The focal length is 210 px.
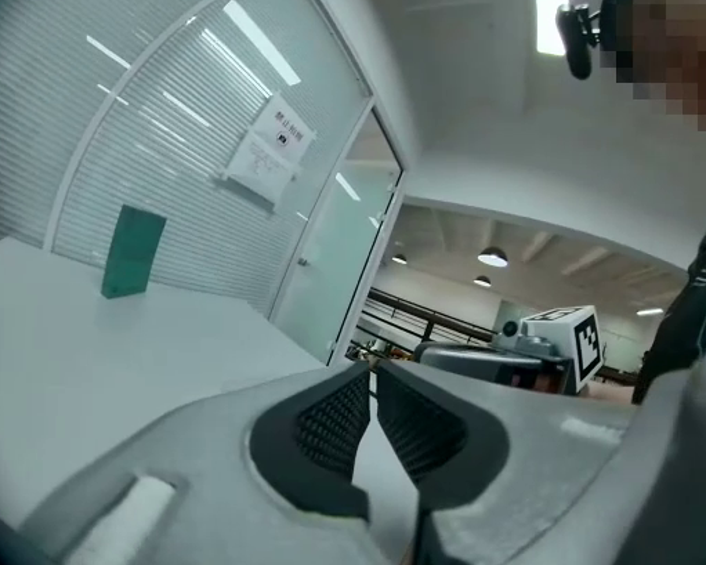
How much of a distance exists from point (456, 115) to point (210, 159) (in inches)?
109.55

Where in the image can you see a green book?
[131, 252]

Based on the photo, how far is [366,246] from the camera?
6.805 ft

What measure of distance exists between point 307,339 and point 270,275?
4.208 ft

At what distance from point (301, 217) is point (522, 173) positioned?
2.209m

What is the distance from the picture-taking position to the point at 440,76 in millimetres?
1525

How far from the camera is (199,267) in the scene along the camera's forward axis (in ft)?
2.658

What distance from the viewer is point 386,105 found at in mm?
1352

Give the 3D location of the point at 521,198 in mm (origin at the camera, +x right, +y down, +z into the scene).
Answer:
(1651, -807, 1555)

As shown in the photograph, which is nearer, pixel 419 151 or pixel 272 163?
pixel 272 163

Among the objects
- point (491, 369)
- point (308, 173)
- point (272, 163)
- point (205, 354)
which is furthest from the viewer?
point (308, 173)

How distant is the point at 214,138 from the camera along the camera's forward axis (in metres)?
0.660

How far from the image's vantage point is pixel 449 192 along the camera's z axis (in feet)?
6.338

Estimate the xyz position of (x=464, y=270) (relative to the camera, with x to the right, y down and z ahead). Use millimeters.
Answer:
(3195, -312, 5445)

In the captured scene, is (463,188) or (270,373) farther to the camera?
(463,188)

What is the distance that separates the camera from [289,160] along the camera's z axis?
962mm

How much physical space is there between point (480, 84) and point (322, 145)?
2.042m

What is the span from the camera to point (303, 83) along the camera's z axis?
2.647ft
